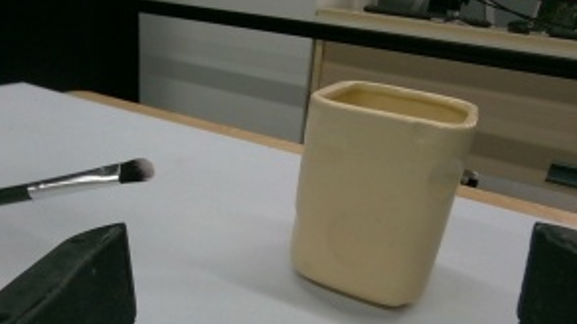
How wide should I open the fingers to get around the cup? In cm, please. Tell me briefly.
Answer:
The cup: about 7.8 centimeters.
What would the cup measure tip to tip? In cm, please. Tell me briefly.
Answer:
13.0 centimeters end to end.
What distance separates the makeup brush at <135, 170> from the cup at <388, 133>? In cm, please. Tell me briefly.
Answer:
Roughly 11.3 centimeters.
